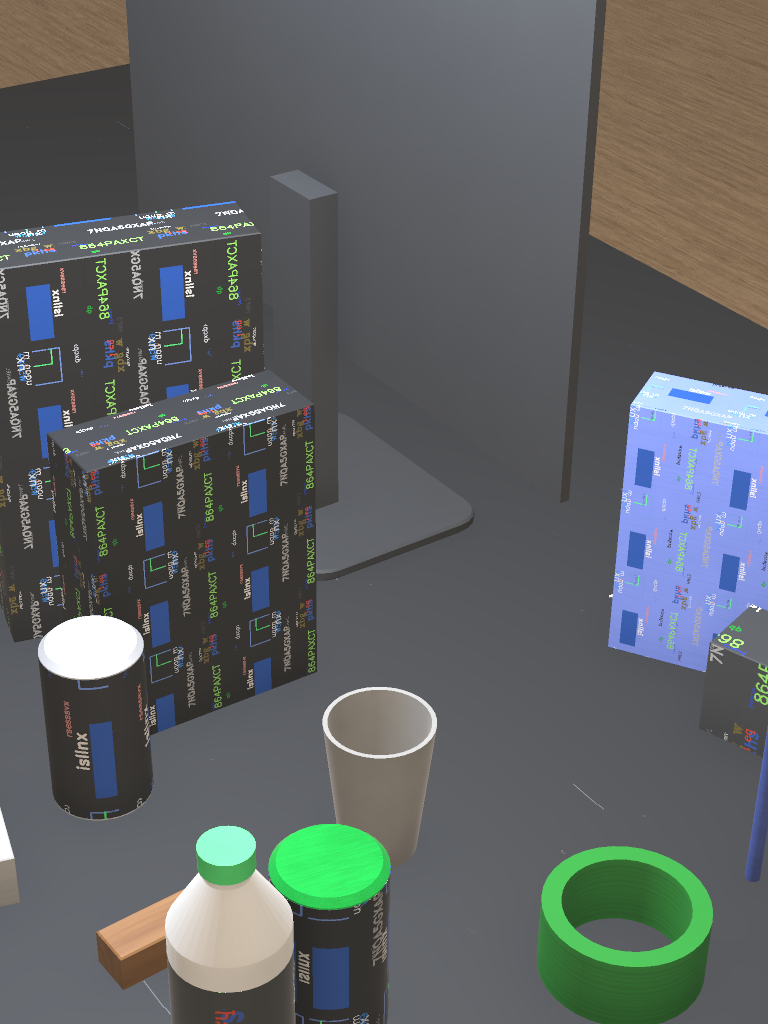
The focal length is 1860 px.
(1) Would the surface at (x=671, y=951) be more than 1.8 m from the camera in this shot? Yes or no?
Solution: No
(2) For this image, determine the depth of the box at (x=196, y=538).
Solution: About 1.23 m
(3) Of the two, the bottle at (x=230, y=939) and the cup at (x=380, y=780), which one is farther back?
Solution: The cup
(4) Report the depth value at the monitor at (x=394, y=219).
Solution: About 1.34 m
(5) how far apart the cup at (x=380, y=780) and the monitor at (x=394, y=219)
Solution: About 0.43 m
